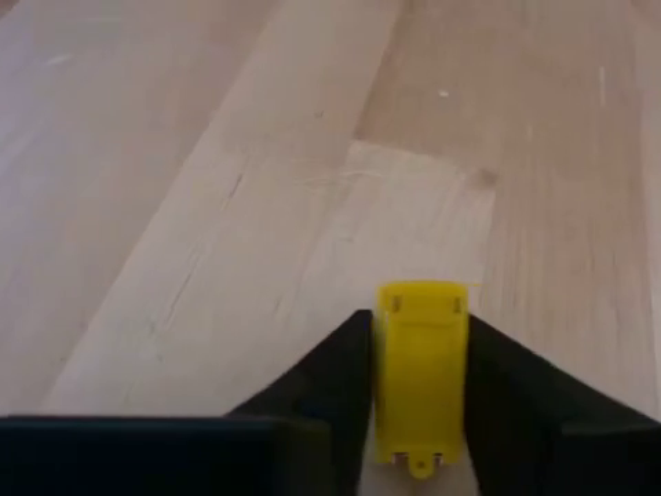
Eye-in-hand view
Between the spot at <181, 214> and the spot at <391, 354>, the more distant from the lens is the spot at <181, 214>.
The spot at <402, 44> has a depth from the camera of 0.17 m.
A string stretched from the spot at <181, 214> to the spot at <72, 146> would measure 0.04 m.
The camera sees the spot at <72, 146> at a depth of 0.14 m.
From the viewpoint of this photo, the spot at <573, 346> is 0.11 m away.
The camera's distance to the spot at <455, 197> comes out to 0.13 m.
The distance from the camera to the spot at <412, 470> is 0.09 m.
